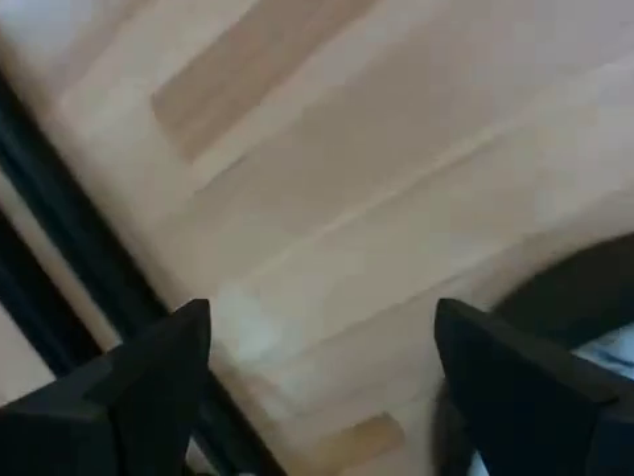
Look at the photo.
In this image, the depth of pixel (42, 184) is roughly 189 mm.
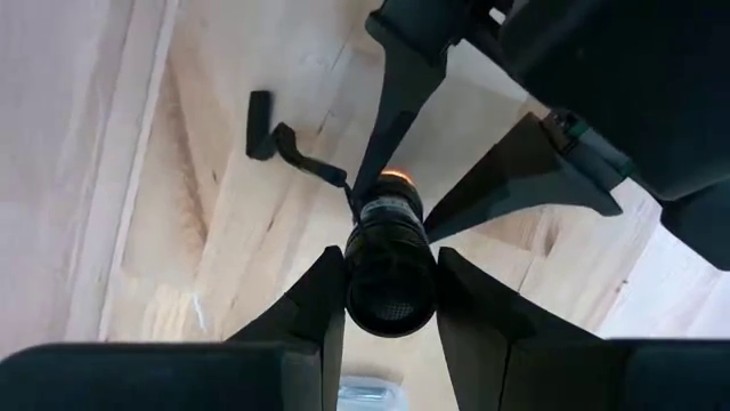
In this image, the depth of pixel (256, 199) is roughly 216 mm.
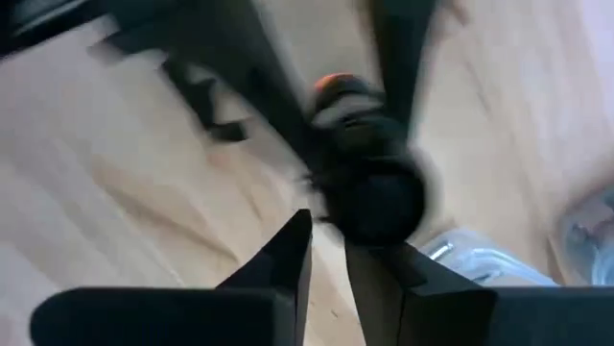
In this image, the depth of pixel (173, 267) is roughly 228 mm.
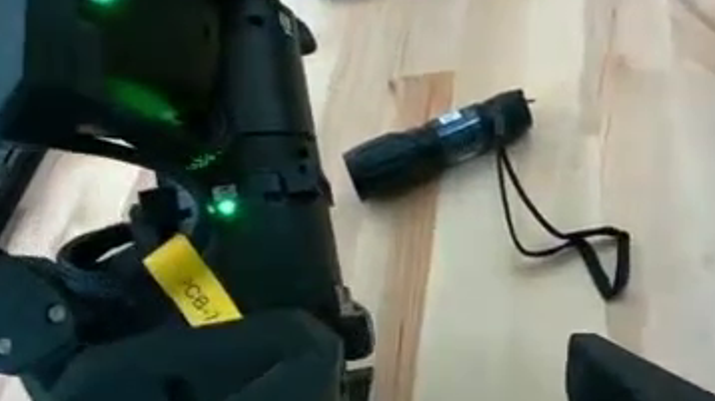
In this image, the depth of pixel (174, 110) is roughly 185 mm.
